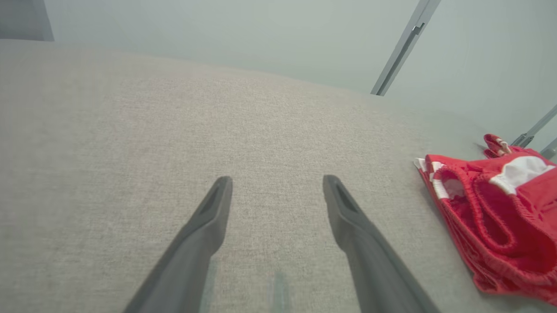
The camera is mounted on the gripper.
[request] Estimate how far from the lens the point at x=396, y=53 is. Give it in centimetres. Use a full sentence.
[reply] The point at x=396, y=53 sits 71.4 cm from the camera.
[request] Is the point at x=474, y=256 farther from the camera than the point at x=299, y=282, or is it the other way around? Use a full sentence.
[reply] Looking at the point at x=474, y=256 and the point at x=299, y=282, the one further back is the point at x=474, y=256.
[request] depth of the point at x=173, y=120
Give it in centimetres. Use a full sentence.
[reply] The point at x=173, y=120 lies at roughly 23.2 cm from the camera.
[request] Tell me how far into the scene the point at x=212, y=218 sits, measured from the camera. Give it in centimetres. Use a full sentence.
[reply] The point at x=212, y=218 appears at a camera distance of 8.0 cm.
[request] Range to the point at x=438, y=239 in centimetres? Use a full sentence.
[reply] The distance between the camera and the point at x=438, y=239 comes out to 20.8 cm.
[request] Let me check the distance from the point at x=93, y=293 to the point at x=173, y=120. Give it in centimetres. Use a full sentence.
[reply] Measured in 3D, the distance from the point at x=93, y=293 to the point at x=173, y=120 is 15.6 cm.
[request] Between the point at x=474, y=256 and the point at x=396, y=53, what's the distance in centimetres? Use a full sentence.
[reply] As the crow flies, the point at x=474, y=256 to the point at x=396, y=53 is 69.6 cm.
